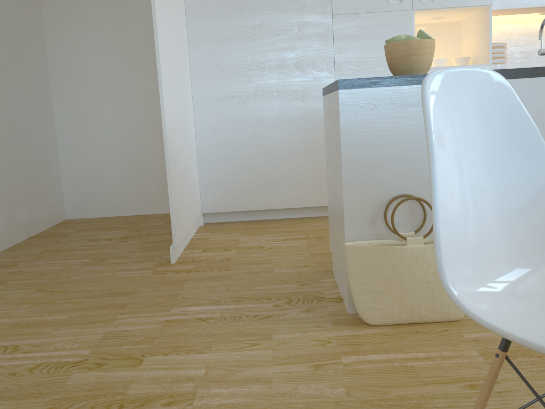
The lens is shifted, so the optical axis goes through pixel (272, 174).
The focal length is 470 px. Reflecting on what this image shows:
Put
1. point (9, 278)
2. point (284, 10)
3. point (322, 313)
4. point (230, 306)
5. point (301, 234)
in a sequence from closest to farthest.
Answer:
point (322, 313), point (230, 306), point (9, 278), point (301, 234), point (284, 10)

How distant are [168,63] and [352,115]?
57.0 inches

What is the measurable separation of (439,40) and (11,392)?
3944 millimetres

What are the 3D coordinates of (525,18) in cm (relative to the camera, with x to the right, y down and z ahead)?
(220, -136, 410)

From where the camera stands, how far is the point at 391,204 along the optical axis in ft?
6.17

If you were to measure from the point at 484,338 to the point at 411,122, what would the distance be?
829 millimetres

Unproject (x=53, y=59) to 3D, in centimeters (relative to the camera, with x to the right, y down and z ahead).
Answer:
(-194, -102, 417)

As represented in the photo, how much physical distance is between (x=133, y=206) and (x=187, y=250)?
4.85 feet

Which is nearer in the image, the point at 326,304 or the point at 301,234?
the point at 326,304

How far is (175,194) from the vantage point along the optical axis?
2.82 meters

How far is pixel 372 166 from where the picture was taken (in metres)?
1.86

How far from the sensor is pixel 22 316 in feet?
6.97

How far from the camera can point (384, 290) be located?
178 cm

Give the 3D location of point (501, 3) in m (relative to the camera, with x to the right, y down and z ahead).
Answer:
(1.80, -1.34, 3.71)

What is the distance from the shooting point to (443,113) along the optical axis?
0.91 metres

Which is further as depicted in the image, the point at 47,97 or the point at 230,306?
the point at 47,97

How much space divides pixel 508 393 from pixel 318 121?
2.53m

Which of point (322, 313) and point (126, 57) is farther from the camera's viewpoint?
point (126, 57)

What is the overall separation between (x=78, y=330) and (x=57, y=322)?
0.54 feet

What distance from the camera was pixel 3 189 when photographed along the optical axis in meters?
3.39

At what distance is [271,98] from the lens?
3609 mm

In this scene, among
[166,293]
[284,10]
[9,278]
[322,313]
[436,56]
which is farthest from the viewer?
[436,56]

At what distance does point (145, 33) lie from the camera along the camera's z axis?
13.6ft
